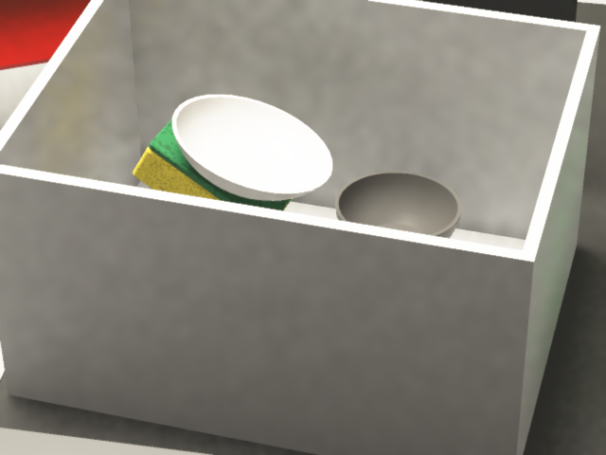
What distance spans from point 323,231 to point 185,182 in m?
0.187

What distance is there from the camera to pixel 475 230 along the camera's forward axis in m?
1.598

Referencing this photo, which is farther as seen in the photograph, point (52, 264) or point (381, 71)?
point (381, 71)

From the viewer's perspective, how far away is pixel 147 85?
1.599 meters

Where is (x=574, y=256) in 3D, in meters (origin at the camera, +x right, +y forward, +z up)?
(0.231, 1.576, -0.025)

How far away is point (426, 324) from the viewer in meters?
1.286

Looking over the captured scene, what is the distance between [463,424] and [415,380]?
1.97 inches

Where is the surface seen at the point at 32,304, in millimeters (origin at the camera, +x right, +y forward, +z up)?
(-201, 1380, -58)

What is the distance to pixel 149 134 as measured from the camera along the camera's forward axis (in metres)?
1.632

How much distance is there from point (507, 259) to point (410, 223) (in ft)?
1.048

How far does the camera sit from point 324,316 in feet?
4.289

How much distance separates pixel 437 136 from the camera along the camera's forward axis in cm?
154.9

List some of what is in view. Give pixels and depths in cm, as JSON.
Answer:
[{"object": "bowl", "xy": [251, 147], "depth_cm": 144.8}]

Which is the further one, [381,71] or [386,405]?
[381,71]

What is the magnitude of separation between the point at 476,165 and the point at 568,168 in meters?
0.186

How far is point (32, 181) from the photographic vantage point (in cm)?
130.4

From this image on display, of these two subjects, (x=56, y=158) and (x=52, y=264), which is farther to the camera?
(x=56, y=158)

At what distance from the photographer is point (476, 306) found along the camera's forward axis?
1.264m
